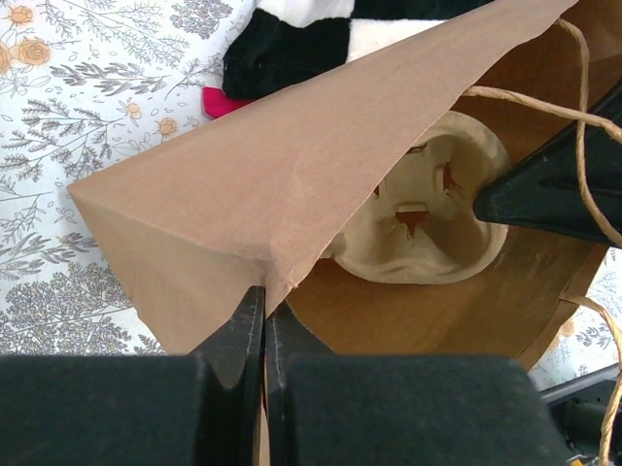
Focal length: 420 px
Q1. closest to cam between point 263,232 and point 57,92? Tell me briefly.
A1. Point 263,232 is the nearer one.

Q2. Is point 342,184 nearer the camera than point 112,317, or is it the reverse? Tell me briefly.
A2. Point 342,184 is nearer the lens.

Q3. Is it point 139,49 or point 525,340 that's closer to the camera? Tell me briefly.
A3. Point 525,340 is the nearer one.

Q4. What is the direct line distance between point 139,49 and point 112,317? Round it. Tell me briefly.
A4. I'd say 0.28 m.

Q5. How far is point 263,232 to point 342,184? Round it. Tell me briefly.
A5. 0.03 m or so.

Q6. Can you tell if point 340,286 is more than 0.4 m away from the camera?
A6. No.

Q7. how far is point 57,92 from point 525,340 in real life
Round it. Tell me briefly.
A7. ~0.44 m

